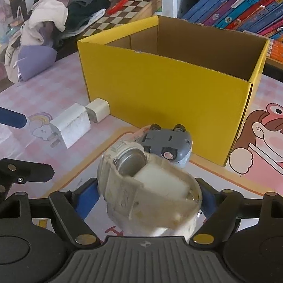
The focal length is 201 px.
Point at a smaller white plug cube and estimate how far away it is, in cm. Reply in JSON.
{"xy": [99, 109], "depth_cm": 29.6}
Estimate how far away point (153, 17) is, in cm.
37.0
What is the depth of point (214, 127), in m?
0.208
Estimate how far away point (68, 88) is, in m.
0.395
